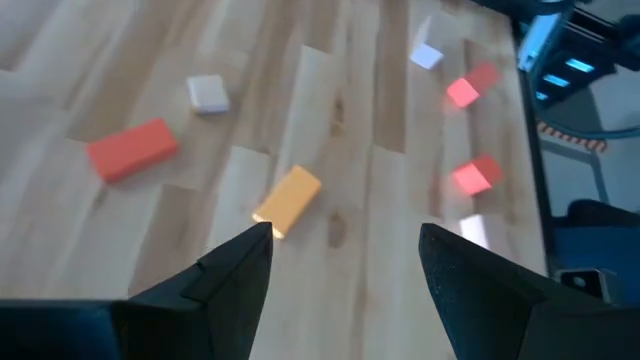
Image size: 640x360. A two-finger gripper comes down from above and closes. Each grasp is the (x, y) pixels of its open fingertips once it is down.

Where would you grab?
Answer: [[476, 208], [489, 250]]

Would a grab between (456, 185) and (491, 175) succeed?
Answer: Yes

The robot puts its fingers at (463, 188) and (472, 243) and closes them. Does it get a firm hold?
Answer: No

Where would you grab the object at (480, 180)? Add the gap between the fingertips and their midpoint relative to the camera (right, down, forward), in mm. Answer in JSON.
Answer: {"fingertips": [[447, 161], [496, 190]], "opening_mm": 68, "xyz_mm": [166, -8, 356]}

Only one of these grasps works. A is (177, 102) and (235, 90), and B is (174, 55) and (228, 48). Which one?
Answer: A

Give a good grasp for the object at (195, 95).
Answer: [[178, 102], [235, 93]]

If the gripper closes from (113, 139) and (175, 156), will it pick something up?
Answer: No

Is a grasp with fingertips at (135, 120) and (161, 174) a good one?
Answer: Yes

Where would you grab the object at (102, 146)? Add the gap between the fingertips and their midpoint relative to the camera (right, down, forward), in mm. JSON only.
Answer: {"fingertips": [[122, 126], [150, 178]], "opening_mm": 51, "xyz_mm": [-150, -25, 260]}

